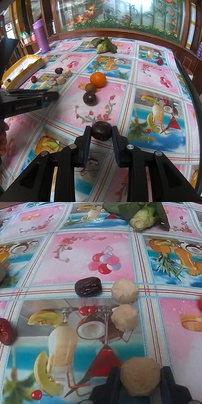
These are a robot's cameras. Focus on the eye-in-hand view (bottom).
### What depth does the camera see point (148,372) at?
roughly 10.4 centimeters

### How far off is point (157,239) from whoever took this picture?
roughly 26.5 centimeters

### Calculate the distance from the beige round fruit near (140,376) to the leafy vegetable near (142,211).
roughly 26.3 centimeters

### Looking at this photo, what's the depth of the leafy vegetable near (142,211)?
roughly 26.2 centimeters

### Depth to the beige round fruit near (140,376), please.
roughly 10.4 centimeters

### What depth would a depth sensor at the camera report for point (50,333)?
roughly 15.2 centimeters

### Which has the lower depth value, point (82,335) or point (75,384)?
point (75,384)

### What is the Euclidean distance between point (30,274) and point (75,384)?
roughly 15.0 centimeters

